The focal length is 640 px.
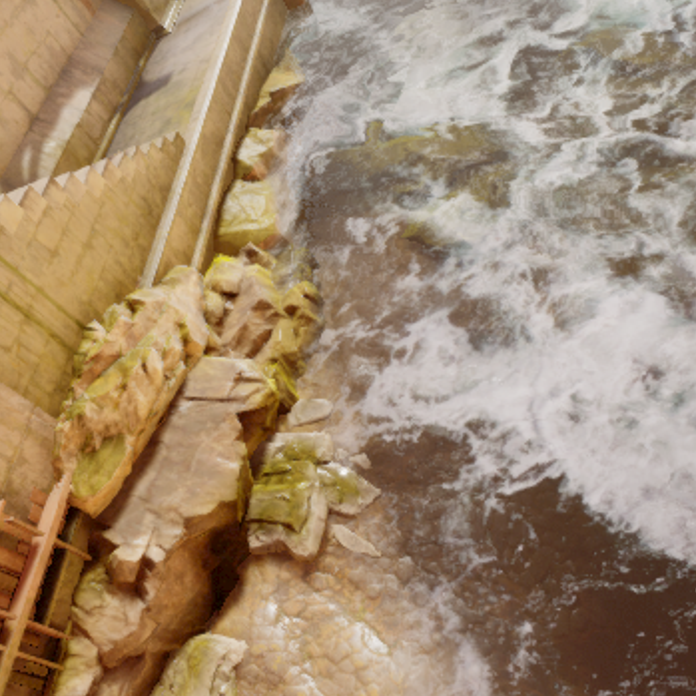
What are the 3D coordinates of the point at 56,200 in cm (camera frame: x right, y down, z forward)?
(-351, -178, 710)

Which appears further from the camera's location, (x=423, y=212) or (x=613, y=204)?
(x=423, y=212)

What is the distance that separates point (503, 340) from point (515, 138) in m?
3.67

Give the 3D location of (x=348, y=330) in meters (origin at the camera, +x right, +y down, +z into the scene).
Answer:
(-0.06, -0.26, 8.56)

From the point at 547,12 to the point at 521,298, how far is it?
259 inches

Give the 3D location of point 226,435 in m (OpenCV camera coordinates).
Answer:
(-1.42, 0.99, 7.22)

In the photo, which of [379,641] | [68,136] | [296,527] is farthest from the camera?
[68,136]

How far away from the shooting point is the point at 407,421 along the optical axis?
7615 millimetres

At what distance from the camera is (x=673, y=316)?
288 inches

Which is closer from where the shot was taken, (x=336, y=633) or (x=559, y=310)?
(x=336, y=633)

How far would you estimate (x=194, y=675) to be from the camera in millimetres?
6182

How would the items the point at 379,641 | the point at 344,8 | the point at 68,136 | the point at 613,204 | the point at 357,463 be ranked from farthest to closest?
the point at 344,8 → the point at 68,136 → the point at 613,204 → the point at 357,463 → the point at 379,641

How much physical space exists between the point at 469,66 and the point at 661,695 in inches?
368

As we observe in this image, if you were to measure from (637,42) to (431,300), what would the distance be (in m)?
4.94

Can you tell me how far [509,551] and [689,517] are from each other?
1.54 m

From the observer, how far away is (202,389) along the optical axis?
25.0 ft

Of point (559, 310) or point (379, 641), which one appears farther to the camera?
point (559, 310)

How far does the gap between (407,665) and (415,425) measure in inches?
96.5

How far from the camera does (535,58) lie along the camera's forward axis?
11168 mm

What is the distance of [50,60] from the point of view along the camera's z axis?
10.9 meters

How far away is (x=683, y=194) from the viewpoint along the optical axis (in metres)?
7.99

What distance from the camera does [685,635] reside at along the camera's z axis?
5.96 meters

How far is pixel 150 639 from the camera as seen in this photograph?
6.21m
